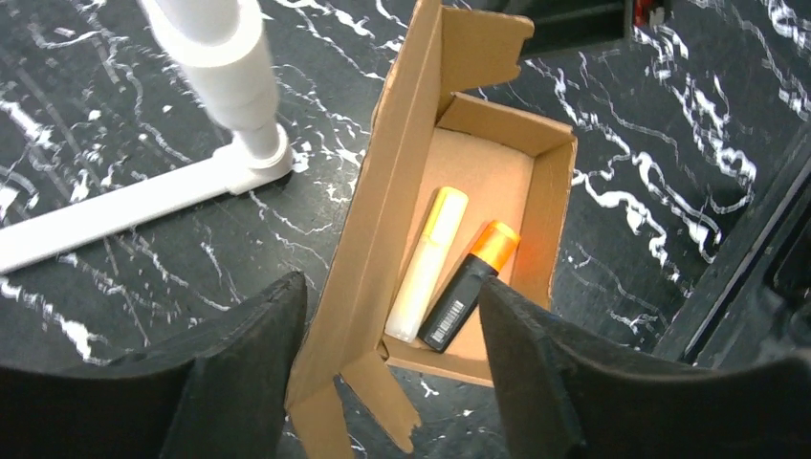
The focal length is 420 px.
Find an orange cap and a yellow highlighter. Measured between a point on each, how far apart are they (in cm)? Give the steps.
Orange cap: pixel (496, 243), depth ≈ 30.7 cm
Yellow highlighter: pixel (440, 229), depth ≈ 30.2 cm
Offset across the image ≈ 4.4 cm
Depth offset = 30.7 - 30.2 = 0.5 cm
Straight-line distance = sqrt(offset across the image^2 + depth offset^2) = sqrt(4.4^2 + 0.5^2) = 4.4 cm
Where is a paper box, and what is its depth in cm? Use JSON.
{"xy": [469, 143], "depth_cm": 32.9}
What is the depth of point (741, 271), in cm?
35.9
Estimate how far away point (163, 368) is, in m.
0.065
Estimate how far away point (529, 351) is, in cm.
9.6
